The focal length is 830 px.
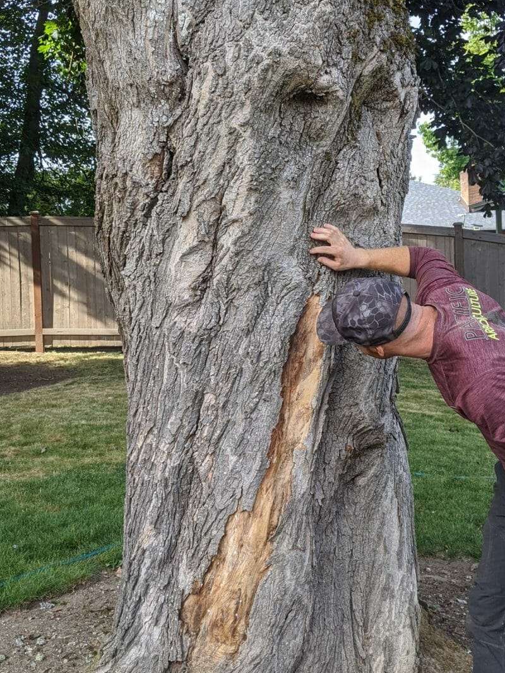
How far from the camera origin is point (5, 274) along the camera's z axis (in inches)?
512

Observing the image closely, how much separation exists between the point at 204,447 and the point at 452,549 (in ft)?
9.06

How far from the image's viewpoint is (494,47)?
7.81m

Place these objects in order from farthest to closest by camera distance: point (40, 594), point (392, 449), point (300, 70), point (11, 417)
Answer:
point (11, 417) > point (40, 594) > point (392, 449) > point (300, 70)

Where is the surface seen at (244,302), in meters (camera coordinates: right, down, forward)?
(-0.03, -0.12, 2.84)

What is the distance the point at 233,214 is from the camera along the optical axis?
279 cm

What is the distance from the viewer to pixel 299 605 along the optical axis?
296 centimetres

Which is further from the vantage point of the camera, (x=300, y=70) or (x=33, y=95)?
(x=33, y=95)

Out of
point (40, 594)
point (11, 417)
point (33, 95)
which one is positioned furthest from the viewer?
point (33, 95)

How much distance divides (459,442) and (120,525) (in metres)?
3.93

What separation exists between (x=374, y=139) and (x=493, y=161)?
18.7ft

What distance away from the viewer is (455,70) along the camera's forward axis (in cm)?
851

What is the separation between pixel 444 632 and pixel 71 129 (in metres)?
20.1

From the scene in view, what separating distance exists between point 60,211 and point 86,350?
32.8 feet

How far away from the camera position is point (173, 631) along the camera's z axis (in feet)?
9.78

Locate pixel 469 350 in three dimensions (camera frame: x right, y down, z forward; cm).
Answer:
(67, 4, 258)

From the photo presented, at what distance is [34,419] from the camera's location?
8434mm

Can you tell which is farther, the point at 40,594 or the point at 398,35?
the point at 40,594

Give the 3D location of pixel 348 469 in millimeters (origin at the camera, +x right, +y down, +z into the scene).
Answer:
(364, 502, 3202)

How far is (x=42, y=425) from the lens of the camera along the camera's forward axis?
8185 mm

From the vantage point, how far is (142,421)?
301cm

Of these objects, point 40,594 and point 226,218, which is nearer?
point 226,218

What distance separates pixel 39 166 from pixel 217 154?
66.6ft
